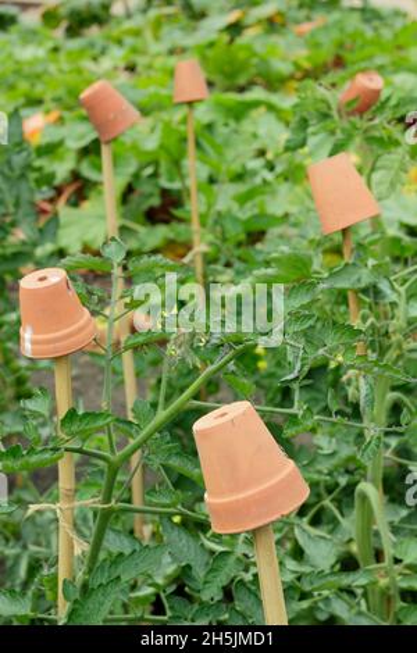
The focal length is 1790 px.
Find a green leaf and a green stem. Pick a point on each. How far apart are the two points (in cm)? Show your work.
Green leaf: pixel (131, 566), depth ≈ 158.2 cm
Green stem: pixel (110, 354), depth ≈ 161.6 cm
Offset in the image plane ≈ 18.8 cm
Depth offset = 161.6 - 158.2 = 3.4 cm
Straight-line distance = √(offset in the image plane² + depth offset²) = √(18.8² + 3.4²) = 19.1 cm
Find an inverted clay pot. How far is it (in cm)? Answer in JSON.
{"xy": [245, 470], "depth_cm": 139.4}
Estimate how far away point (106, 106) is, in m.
2.060
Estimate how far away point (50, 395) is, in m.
1.635
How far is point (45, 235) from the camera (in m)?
2.381
